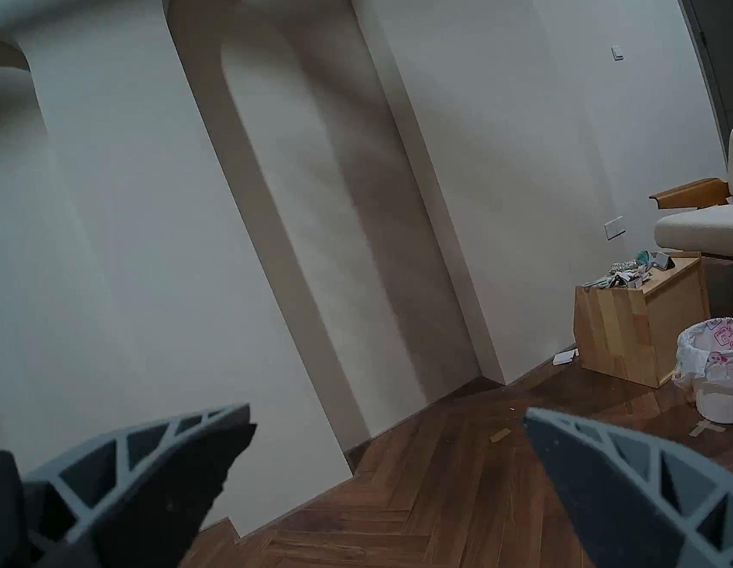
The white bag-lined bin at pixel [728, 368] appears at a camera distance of 1.00 meters.
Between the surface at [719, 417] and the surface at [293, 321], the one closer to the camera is the surface at [719, 417].
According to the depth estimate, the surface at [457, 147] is 1.75 meters from the camera.
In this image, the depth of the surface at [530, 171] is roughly 1.88 meters.
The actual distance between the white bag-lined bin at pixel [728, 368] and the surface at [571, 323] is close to 0.97 meters.
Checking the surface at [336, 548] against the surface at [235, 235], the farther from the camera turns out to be the surface at [235, 235].
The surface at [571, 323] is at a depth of 1.97 meters.
